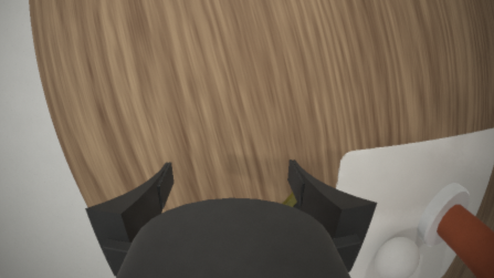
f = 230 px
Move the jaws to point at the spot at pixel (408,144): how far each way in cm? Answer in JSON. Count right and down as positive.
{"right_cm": 17.7, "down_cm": -0.1}

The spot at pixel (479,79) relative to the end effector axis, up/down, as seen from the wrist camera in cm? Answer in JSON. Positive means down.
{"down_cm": -7.4}

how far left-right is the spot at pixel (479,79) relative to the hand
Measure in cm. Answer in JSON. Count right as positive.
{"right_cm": 30.6}

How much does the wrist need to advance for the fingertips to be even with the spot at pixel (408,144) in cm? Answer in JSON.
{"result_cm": 2.8}

